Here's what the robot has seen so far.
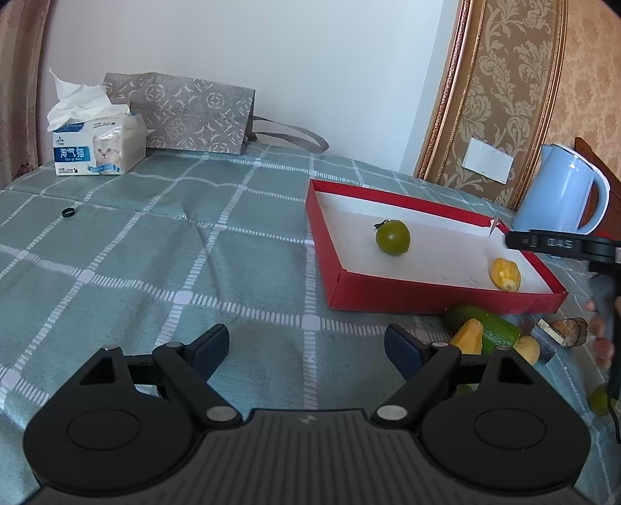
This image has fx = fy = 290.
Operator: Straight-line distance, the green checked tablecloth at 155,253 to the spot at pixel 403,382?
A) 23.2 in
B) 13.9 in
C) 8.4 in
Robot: C) 8.4 in
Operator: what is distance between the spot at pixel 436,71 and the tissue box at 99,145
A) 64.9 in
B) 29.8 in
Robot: B) 29.8 in
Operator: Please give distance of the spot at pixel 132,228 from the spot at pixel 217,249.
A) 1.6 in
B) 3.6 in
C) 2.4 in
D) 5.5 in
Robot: B) 3.6 in
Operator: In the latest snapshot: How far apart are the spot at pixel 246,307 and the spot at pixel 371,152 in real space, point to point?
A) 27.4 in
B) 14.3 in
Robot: A) 27.4 in
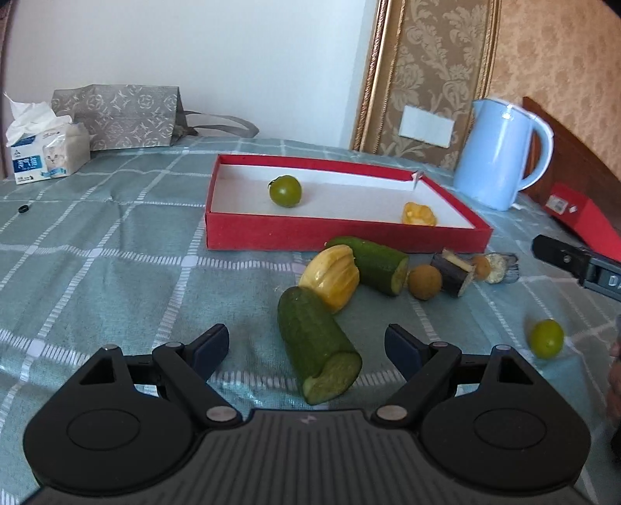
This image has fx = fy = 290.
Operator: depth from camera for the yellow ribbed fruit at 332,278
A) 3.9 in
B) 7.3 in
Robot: B) 7.3 in
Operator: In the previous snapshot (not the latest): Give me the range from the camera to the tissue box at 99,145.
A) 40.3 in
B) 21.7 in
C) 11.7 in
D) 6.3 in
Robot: C) 11.7 in
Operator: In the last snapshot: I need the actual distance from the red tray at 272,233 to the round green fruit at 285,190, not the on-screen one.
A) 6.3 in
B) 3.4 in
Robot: B) 3.4 in
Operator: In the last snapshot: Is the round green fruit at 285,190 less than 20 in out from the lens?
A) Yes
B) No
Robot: A) Yes
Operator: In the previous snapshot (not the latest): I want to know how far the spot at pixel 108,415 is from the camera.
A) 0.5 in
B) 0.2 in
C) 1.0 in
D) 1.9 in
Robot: D) 1.9 in
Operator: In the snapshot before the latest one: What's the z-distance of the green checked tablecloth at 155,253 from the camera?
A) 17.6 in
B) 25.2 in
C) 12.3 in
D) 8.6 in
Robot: D) 8.6 in
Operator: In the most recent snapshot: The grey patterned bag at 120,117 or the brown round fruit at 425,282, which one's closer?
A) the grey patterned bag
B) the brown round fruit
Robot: B) the brown round fruit
